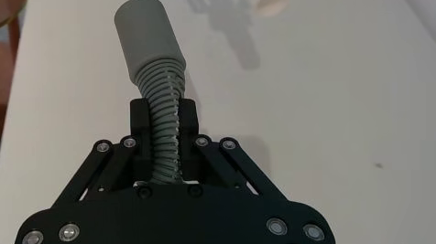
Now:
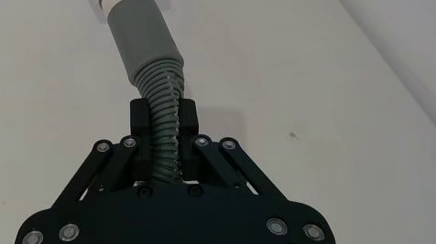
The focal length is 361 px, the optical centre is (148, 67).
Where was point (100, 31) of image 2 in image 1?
[197, 34]
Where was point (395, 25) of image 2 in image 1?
out of view
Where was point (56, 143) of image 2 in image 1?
hidden
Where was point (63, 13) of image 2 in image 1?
hidden
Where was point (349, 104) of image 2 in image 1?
out of view
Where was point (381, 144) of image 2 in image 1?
out of view
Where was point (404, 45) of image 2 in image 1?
out of view
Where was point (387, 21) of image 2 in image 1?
out of view
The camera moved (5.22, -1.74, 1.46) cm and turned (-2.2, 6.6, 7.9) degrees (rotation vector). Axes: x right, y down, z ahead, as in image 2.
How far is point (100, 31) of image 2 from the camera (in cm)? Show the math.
Same point in image 1: (197, 34)
Lens distortion: small
With the camera's turn undone = (197, 34) rotated by (2.2, -6.6, -7.9) degrees = (149, 17)
Disparity in x = 149 - 100 = 49 px
Pixels from centre = 149 - 148 = 1 px
Depth = (focal length × move right - pixels from centre × move ahead) / disparity = (361 × 5.22 - 1 × 1.46) / 49 = (1884.42 - 1.46) / 49 = 1882.96 / 49 = 38.4 cm
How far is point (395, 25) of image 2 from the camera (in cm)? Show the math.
Same point in image 1: out of view, so can't triangulate
Depth ≈ 42.5 cm
